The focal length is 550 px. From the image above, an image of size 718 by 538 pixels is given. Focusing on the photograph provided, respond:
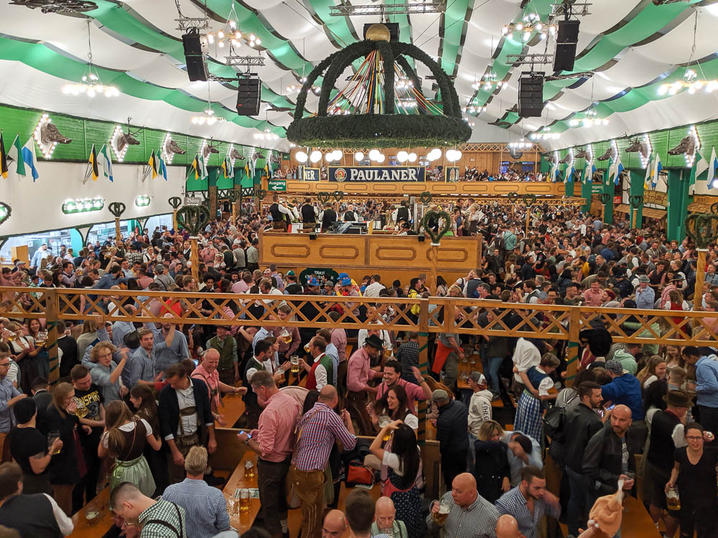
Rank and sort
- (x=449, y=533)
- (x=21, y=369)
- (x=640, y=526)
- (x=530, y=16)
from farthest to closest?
(x=530, y=16), (x=21, y=369), (x=640, y=526), (x=449, y=533)

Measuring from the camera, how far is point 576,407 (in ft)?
13.6

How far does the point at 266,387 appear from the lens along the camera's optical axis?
14.0ft

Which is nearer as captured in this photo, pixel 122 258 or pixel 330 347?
pixel 330 347

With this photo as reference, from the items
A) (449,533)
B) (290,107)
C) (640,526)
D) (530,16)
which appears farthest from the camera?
(290,107)

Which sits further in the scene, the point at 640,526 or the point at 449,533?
the point at 640,526

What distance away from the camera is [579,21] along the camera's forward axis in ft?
32.1

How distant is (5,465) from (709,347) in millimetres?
6169

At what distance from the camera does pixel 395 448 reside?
144 inches

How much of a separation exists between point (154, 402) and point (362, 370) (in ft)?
6.71

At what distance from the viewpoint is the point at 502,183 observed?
27422mm

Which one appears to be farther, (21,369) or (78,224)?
(78,224)

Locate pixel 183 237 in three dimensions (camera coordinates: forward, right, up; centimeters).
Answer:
(1576, -507, 92)

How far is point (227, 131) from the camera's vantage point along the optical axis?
26172 mm

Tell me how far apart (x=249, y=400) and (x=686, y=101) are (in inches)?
549

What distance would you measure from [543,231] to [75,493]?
16.2 meters

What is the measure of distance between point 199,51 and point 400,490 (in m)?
10.1

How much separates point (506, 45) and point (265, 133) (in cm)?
1675

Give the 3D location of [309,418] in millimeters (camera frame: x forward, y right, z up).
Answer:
(3920, -354, -1076)

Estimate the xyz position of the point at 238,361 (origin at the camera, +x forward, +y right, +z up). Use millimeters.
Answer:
(7582, -1673, -1283)

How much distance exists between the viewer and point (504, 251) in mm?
14570

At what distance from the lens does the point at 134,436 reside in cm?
387

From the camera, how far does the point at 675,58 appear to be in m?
12.0
